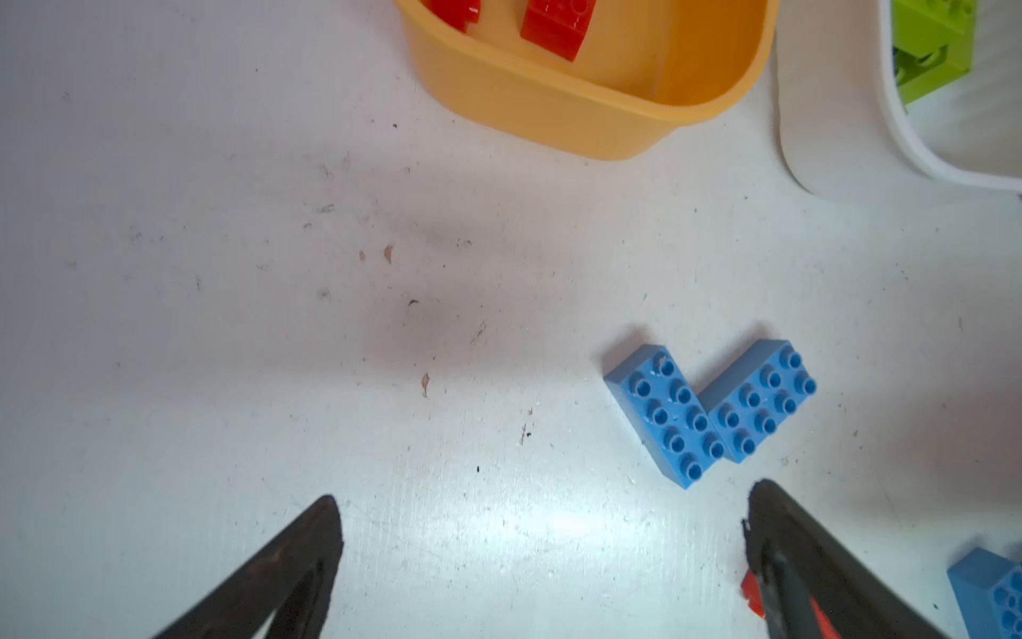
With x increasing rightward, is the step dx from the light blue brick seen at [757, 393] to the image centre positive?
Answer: No
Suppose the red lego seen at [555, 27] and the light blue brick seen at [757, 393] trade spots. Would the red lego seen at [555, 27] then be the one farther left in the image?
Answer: No
